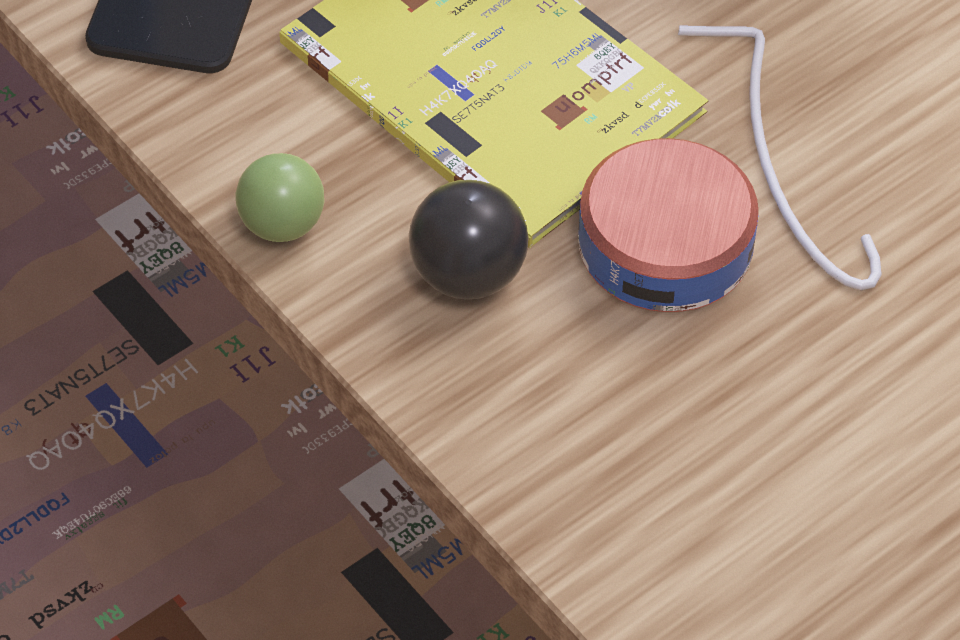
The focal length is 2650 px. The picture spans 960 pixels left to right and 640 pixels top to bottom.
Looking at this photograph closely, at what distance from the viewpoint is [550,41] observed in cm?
135.2

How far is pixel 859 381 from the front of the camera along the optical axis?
124.1 cm

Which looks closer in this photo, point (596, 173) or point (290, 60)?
point (596, 173)

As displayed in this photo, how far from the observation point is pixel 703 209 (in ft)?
4.120

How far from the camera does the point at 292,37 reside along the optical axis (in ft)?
4.436

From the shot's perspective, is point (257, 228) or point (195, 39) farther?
point (195, 39)

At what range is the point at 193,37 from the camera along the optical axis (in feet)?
4.439

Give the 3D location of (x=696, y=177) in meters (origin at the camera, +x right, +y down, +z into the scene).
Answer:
(0.104, -0.068, 1.267)

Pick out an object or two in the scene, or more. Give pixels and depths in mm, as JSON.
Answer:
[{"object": "can", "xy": [667, 224], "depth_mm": 1250}]

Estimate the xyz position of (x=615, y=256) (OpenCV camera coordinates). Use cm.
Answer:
(6.4, -3.0, 124.2)

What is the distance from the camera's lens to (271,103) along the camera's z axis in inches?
52.69

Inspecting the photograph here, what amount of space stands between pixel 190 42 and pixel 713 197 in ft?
0.941

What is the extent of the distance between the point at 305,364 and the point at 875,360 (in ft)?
0.889

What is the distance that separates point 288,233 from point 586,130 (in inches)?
6.41

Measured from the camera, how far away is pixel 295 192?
1256 millimetres

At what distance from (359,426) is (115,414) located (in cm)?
88.6

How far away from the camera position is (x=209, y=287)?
2.181m

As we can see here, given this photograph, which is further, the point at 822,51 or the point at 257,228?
the point at 822,51
